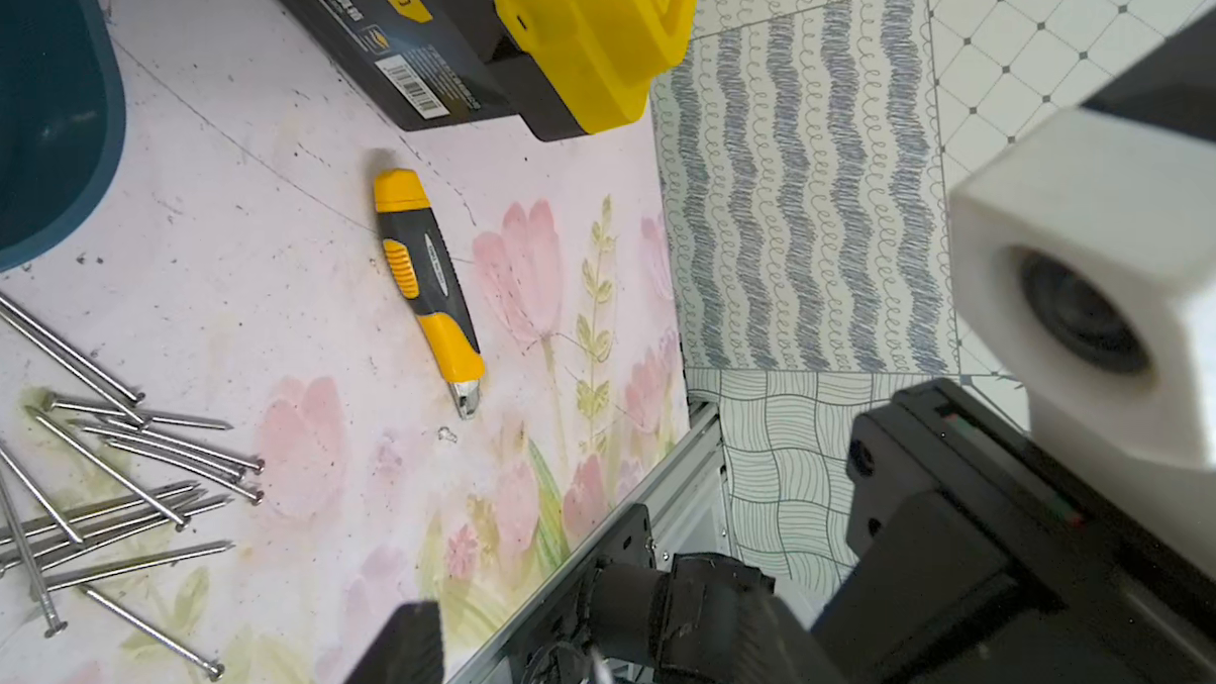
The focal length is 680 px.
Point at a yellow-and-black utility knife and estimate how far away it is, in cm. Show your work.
Location: (410, 232)
Opposite edges: (385, 173), (476, 408)
Size in pixels = √((476 − 385)² + (408 − 173)²) = 252 px
Physical size ≈ 15.4 cm
Depth = focal length × physical size ÷ size in pixels = 680 × 15.4 ÷ 252 = 41.6 cm
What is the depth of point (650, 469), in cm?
65.7
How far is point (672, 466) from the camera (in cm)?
69.1
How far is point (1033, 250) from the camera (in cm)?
8.5
